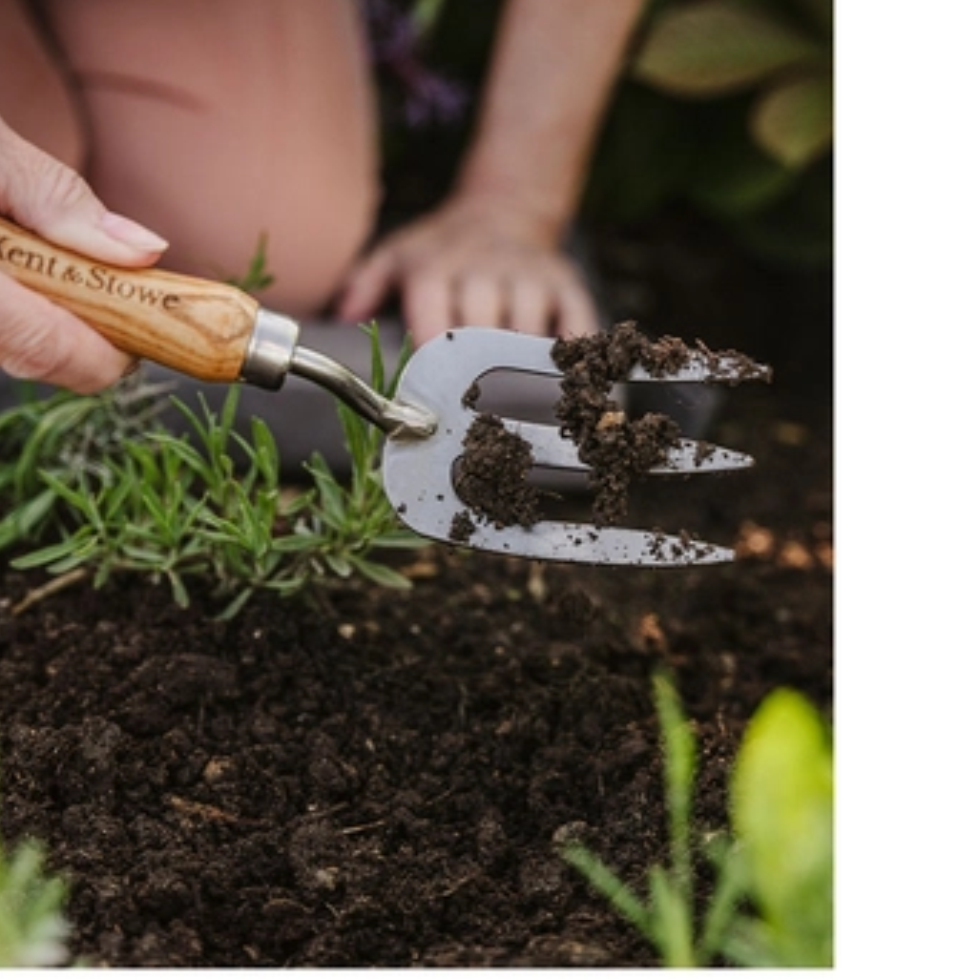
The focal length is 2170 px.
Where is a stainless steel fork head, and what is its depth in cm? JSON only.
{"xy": [548, 445], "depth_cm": 70.0}
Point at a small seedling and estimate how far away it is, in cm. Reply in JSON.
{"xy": [167, 499], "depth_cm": 73.8}
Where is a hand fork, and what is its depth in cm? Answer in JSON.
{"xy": [410, 416], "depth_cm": 69.1}
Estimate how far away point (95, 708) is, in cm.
71.3
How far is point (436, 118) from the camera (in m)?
1.088
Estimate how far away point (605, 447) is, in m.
0.689
